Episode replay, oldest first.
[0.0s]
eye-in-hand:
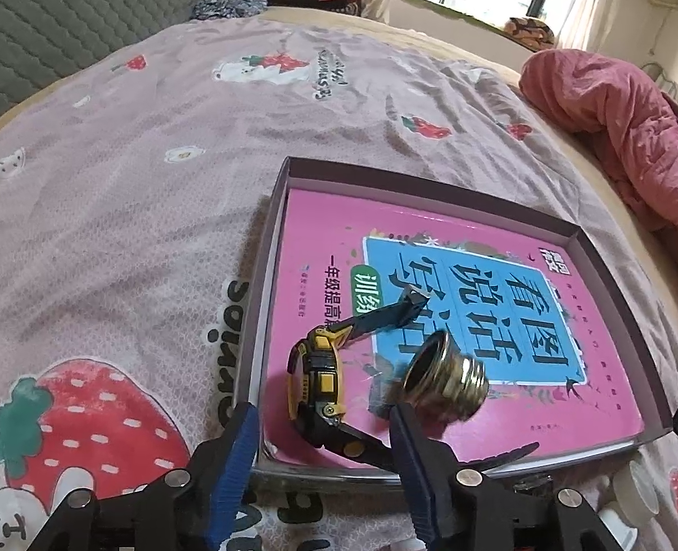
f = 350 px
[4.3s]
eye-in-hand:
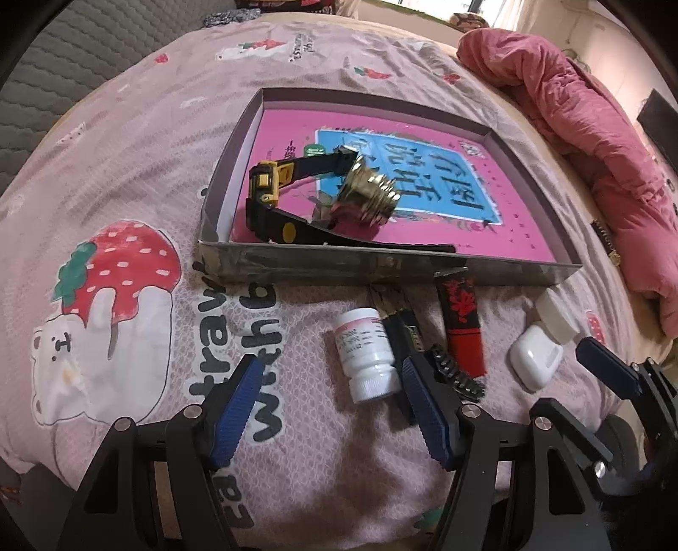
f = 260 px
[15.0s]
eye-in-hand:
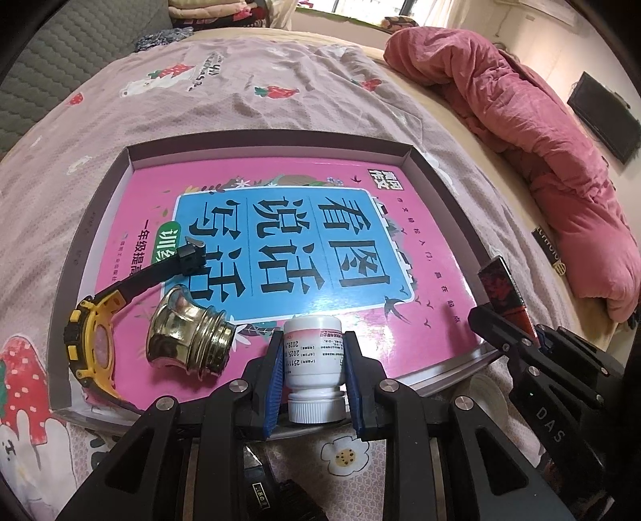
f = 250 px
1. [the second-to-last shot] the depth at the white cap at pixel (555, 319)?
Around 0.148 meters.
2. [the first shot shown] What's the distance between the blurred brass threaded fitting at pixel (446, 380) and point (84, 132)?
Around 0.406 meters.
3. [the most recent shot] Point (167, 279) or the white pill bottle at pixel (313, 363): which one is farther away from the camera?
Point (167, 279).
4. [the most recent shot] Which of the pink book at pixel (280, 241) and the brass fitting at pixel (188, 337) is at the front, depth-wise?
The brass fitting.
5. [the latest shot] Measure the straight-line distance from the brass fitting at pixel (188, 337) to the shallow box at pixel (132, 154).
Around 0.201 meters.
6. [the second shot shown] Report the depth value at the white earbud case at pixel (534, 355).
Around 0.144 meters.
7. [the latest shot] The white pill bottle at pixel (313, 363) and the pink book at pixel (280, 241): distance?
Around 0.096 meters.
